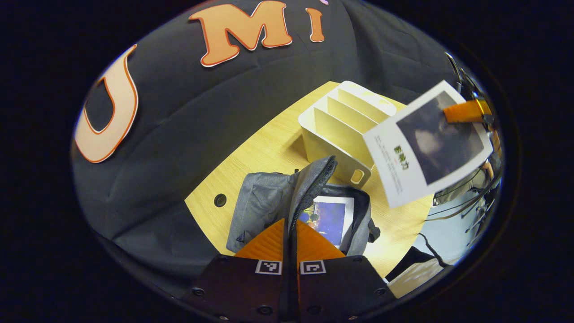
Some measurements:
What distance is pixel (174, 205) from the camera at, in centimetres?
41.4 centimetres

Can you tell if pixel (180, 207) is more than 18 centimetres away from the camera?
yes

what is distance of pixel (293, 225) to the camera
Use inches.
4.8 inches

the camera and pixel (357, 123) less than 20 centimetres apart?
no

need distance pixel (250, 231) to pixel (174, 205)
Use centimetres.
34.8 centimetres

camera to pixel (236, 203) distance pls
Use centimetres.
40.7 centimetres

